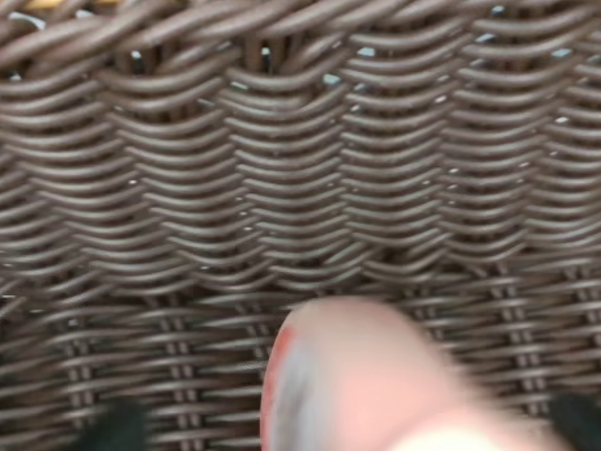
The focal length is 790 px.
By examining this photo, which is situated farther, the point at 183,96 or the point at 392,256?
the point at 392,256

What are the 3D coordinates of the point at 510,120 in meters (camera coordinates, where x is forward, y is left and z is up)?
(0.154, -0.041, 0.020)

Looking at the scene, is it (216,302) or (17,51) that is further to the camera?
(216,302)

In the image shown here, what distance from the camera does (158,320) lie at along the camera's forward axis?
18.9cm

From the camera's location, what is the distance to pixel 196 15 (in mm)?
124

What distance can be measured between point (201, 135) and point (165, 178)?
0.55 inches

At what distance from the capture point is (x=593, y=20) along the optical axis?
0.133m

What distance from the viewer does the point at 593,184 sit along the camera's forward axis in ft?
0.577

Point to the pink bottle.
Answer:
(410, 435)

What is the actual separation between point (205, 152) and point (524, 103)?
0.201ft

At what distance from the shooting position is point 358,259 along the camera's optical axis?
0.187 meters

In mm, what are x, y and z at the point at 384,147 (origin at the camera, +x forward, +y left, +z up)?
(157, -17, 16)

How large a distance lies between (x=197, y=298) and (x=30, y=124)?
6.4cm

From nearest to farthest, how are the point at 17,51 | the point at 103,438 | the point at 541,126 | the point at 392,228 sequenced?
1. the point at 103,438
2. the point at 17,51
3. the point at 541,126
4. the point at 392,228

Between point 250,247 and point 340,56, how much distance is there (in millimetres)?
61

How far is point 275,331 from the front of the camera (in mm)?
190

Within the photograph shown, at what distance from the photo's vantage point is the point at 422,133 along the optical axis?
0.155 meters

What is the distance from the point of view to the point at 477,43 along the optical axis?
0.446ft

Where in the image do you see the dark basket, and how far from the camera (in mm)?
[319,173], 161 mm
